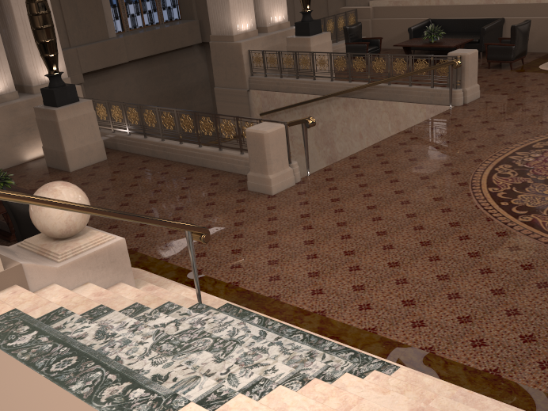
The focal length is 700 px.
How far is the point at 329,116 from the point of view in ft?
46.3

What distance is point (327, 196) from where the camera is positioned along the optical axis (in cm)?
874

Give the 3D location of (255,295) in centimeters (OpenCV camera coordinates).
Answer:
(-17, 84, 647)

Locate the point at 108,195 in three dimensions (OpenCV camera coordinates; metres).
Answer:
(-2.29, -0.14, 9.74)

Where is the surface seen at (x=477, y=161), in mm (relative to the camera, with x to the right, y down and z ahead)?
(2680, -569, 9381)

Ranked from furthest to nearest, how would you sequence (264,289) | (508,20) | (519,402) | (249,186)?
(508,20)
(249,186)
(264,289)
(519,402)

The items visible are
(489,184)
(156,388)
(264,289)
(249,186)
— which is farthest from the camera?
(249,186)

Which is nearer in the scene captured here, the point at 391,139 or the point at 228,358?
the point at 228,358

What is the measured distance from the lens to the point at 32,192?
874 centimetres

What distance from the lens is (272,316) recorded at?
19.9 feet

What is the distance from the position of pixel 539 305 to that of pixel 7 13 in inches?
384

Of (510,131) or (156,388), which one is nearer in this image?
(156,388)

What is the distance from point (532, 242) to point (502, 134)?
150 inches

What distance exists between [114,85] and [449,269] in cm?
1681

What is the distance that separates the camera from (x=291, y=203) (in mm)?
8645

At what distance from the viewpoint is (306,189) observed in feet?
29.7

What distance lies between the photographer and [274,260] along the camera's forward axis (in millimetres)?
7166

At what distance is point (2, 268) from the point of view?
519cm

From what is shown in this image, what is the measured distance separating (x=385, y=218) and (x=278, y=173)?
1759 mm

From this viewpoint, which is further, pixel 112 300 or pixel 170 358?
pixel 112 300

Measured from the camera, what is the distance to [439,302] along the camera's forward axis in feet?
19.7

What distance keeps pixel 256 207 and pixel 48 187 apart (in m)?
3.31

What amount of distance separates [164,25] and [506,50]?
11593mm
